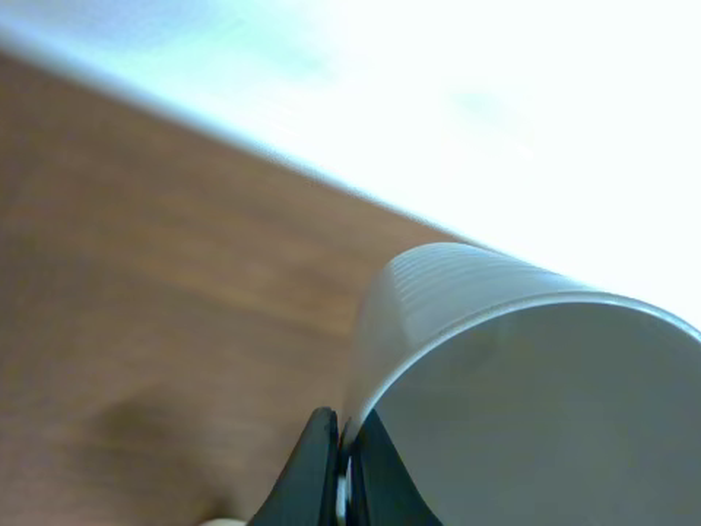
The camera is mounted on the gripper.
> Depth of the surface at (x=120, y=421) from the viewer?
13.7 inches.
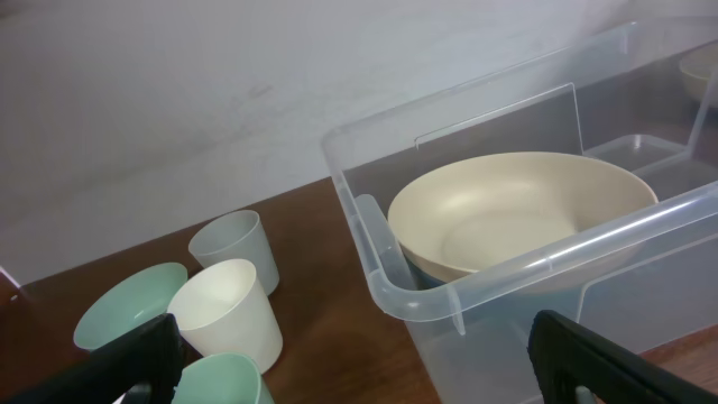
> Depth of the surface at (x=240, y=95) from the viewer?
21.5 inches.
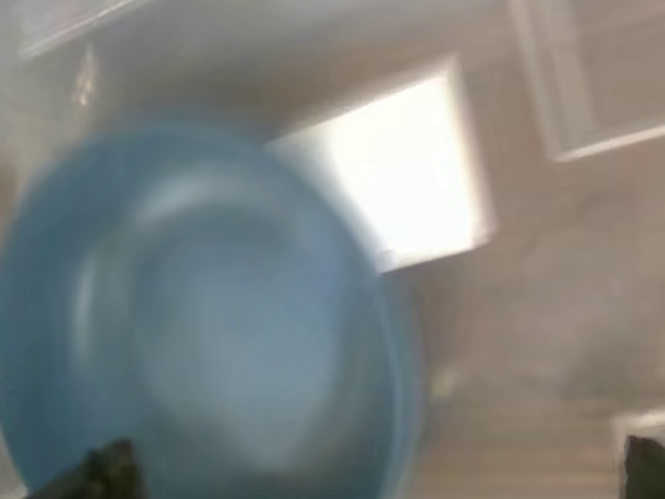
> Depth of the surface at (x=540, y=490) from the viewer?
9.4 inches.
